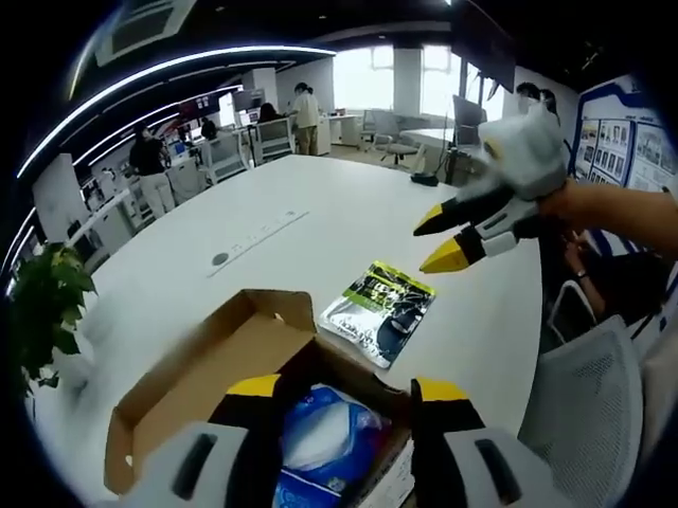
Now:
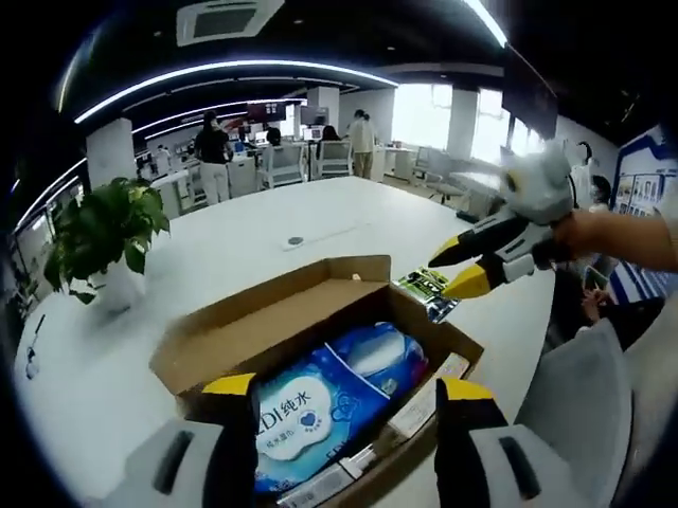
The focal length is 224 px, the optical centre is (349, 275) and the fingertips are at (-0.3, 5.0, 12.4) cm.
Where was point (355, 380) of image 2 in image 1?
[294, 481]
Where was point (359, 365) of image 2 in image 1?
[297, 454]
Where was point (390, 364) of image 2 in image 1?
[333, 454]
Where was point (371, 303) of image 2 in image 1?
[299, 363]
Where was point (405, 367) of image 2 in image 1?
[353, 455]
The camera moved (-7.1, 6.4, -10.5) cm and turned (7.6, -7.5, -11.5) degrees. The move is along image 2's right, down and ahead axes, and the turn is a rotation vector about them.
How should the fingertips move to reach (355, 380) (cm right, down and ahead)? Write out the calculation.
Match in image 1: (294, 481)
Lens distortion: too large to triangulate
Depth ≈ 21.5 cm
Right of the camera ≈ 0.6 cm
Down from the camera ≈ 10.9 cm
Offset = (right, down, depth) − fingertips = (0.6, 10.9, 21.5) − (-0.3, 5.0, 12.4) = (0.9, 5.9, 9.1) cm
Between the fingers? no
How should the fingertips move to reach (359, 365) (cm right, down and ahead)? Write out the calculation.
Match in image 1: (297, 454)
Lens distortion: too large to triangulate
Depth ≈ 22.9 cm
Right of the camera ≈ 1.1 cm
Down from the camera ≈ 9.8 cm
Offset = (right, down, depth) − fingertips = (1.1, 9.8, 22.9) − (-0.3, 5.0, 12.4) = (1.4, 4.8, 10.5) cm
Between the fingers? no
